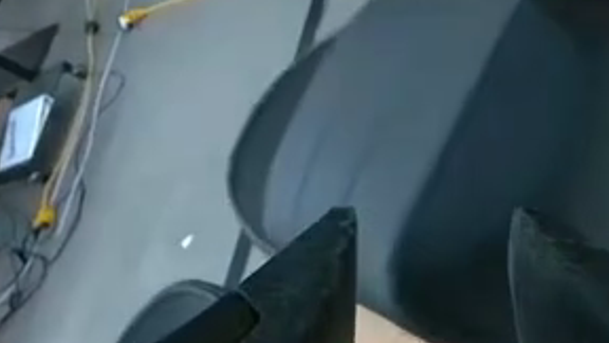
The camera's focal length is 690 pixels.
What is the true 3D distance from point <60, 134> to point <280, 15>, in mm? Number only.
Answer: 1275
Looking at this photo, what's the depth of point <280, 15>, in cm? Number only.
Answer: 227.6
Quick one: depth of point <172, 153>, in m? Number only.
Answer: 2.414
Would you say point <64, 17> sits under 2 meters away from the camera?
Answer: Nope.
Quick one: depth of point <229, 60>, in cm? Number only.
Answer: 239.7
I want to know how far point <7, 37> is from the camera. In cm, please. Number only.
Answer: 429.0
